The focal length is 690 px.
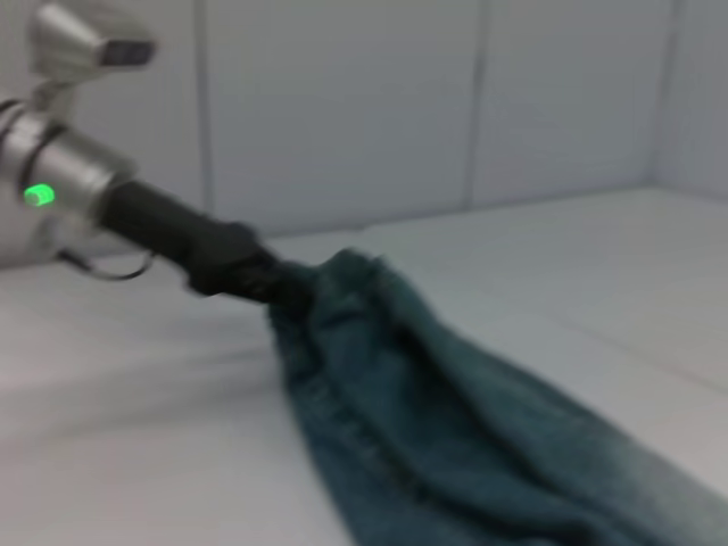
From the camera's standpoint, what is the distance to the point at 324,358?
1.598ft

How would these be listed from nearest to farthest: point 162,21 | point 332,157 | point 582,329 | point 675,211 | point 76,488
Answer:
point 76,488
point 582,329
point 162,21
point 332,157
point 675,211

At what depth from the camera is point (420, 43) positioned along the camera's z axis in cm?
89.1

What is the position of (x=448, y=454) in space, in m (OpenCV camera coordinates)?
(0.044, 0.103, 0.396)

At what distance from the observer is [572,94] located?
41.34 inches

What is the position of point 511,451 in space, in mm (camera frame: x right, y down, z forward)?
(79, 100, 390)

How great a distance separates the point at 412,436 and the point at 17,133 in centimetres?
31.1

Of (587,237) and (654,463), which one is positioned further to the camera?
(587,237)

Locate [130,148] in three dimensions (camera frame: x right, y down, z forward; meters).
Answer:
(-0.268, -0.141, 0.771)

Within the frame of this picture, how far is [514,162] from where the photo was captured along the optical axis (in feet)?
3.42

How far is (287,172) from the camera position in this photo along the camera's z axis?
2.849ft

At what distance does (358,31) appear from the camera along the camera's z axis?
2.776 feet

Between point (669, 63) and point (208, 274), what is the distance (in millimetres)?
952

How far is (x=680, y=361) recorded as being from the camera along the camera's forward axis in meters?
0.53

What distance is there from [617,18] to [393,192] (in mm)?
438

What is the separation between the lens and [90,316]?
61.8 centimetres

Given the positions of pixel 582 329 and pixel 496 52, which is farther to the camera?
pixel 496 52

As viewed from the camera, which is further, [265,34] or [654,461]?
[265,34]

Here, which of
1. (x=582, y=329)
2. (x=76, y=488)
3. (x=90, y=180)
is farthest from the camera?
(x=582, y=329)

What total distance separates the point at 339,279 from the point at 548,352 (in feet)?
0.58

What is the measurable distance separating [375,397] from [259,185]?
18.73 inches

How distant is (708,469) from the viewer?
15.39 inches

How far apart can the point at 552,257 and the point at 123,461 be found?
0.56 m
